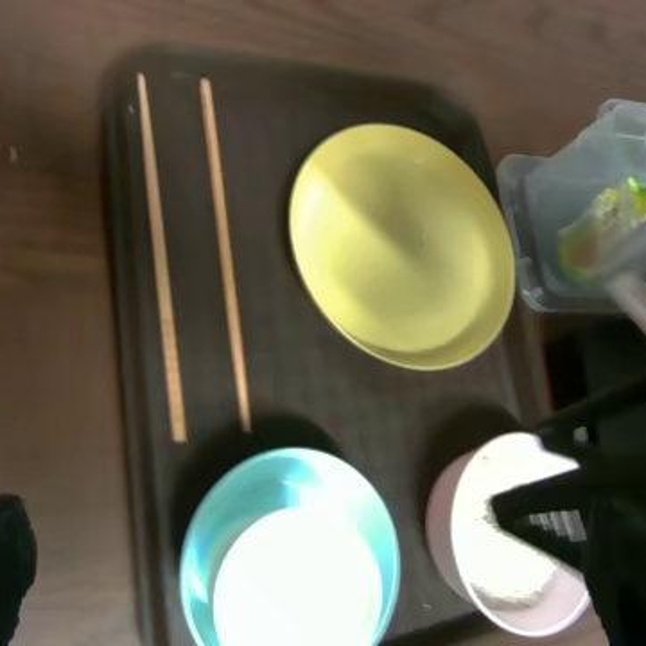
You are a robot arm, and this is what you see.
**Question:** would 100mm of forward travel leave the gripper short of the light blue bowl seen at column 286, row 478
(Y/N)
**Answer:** Y

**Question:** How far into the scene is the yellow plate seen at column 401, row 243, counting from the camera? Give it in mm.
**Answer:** 436mm from the camera.

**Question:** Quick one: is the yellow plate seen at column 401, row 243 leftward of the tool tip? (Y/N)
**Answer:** N

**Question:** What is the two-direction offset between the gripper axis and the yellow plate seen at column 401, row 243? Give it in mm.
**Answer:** The gripper should go 73mm right and 65mm down.

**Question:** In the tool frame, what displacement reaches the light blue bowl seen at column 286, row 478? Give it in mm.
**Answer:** Go 8mm left, 139mm down and 174mm forward.

